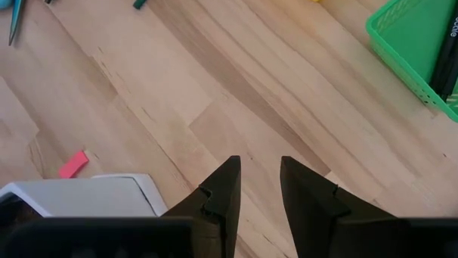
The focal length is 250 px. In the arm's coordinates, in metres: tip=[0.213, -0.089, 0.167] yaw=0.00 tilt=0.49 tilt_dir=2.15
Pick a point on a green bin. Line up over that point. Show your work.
Green bin: pixel (406, 26)
Spot straight below the gripper: (291, 145)
Gap right in the picture ≈ 0.117 m
Gap up in the picture ≈ 0.123 m
Picture right, in the arm's axes = (cos(yaw), sin(yaw)) = (cos(0.00), sin(0.00)) = (1.000, 0.000)
Picture up, in the arm's axes = (-sin(yaw), cos(yaw)) = (0.000, 1.000)
Move = gap right × picture right + gap up × picture up = 0.117 × (1.000, 0.000) + 0.123 × (0.000, 1.000) = (0.117, 0.123) m
Target = tip + move = (0.213, -0.089) + (0.117, 0.123) = (0.330, 0.034) m
Length of the move = √(0.117² + 0.123²) = 0.170 m
Lined up before moving (within 0.02 m)? 0.170 ≥ 0.02, so no
